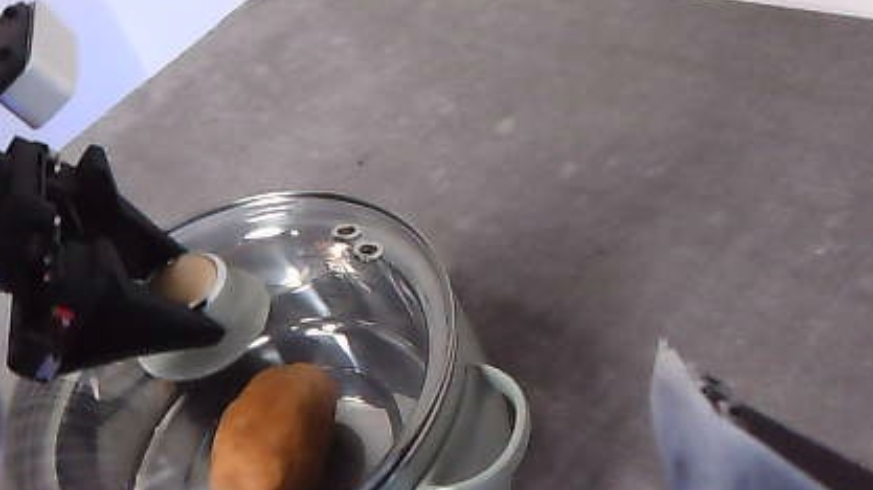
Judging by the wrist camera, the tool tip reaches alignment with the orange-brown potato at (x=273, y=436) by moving down.
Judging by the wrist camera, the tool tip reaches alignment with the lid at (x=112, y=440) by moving down.
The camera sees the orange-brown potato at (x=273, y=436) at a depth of 18.8 inches.
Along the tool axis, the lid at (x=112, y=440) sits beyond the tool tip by 12.8 inches.
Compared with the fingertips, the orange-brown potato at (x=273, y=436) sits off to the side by 1.2 inches to the left.
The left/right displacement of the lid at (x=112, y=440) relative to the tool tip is 4.8 inches to the left.
